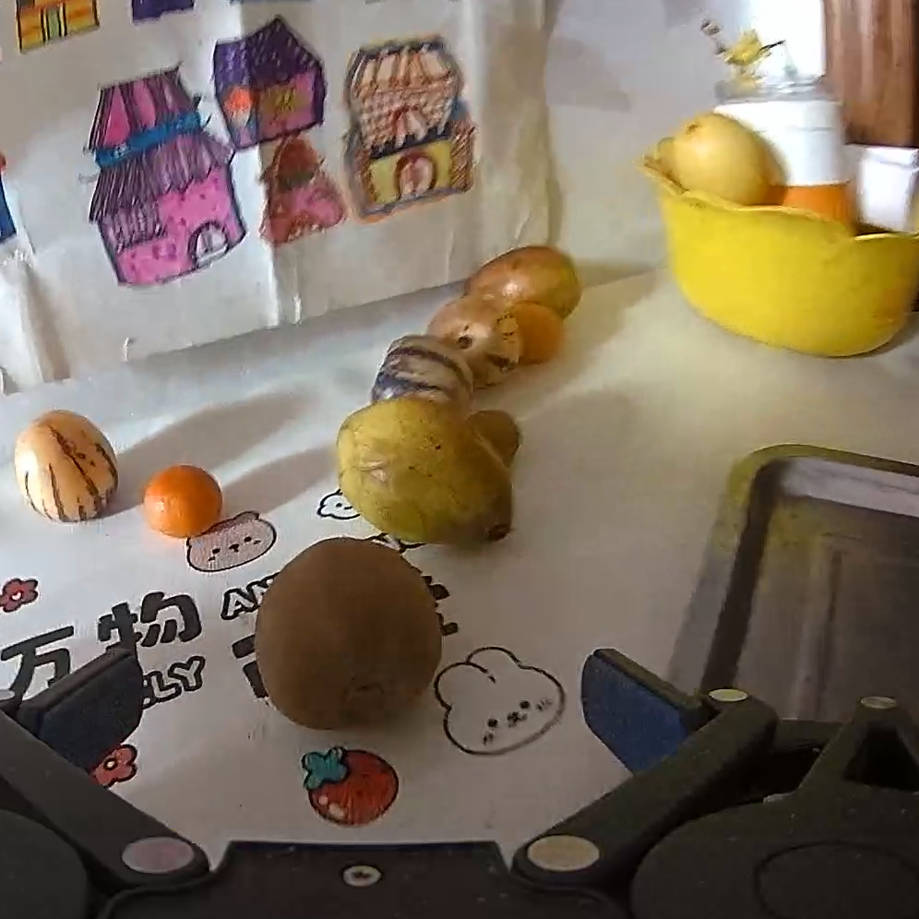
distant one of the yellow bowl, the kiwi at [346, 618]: the yellow bowl
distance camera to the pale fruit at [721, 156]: 28 cm
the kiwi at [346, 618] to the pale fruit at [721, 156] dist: 29 cm
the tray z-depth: 21 cm
